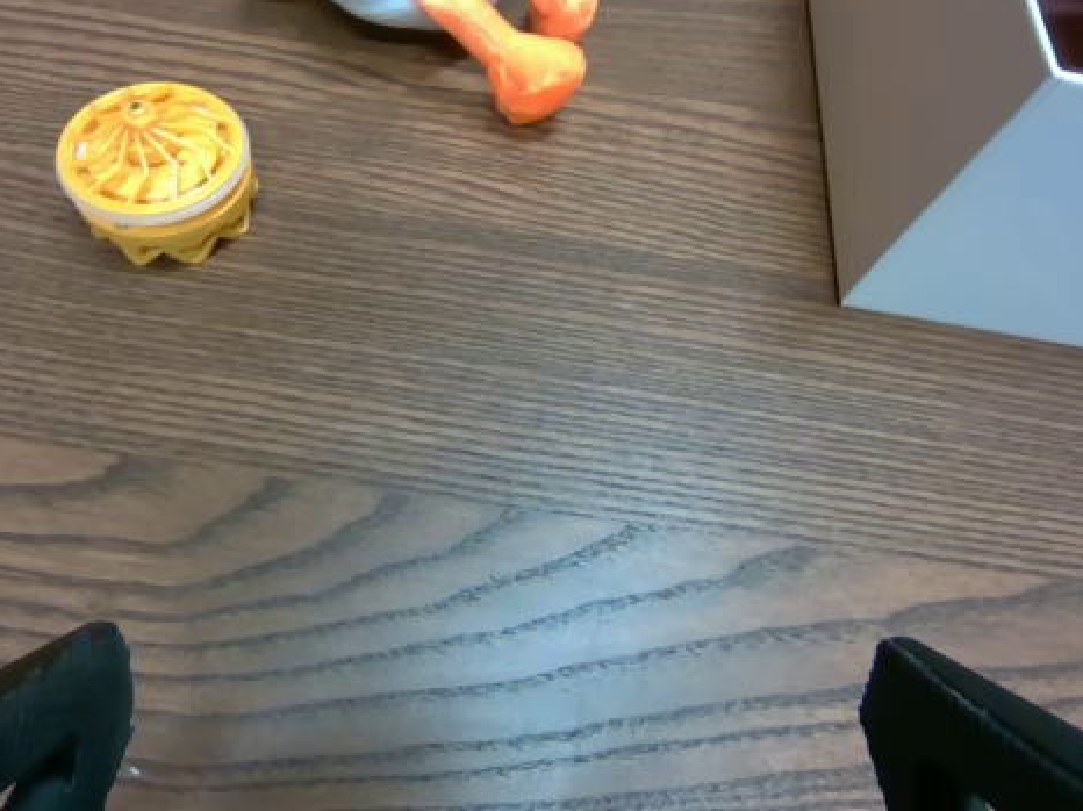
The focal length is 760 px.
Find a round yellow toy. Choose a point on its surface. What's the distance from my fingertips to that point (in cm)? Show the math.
Where the fingertips would meet: at (495, 662), depth: about 9.5 cm
Round yellow toy: at (156, 173), depth: about 20.2 cm
Forward = object depth - fingertip depth = 20.2 - 9.5 = 10.7 cm
Right of the fingertips: about -9.2 cm
Down from the fingertips: about -9.3 cm
Total distance = sqrt(forward^2 + right^2 + down^2) = sqrt(10.7^2 + (-9.2)^2 + (-9.3)^2) = 16.9 cm
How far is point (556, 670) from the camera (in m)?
0.18
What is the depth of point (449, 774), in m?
0.17
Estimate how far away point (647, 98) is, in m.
0.27
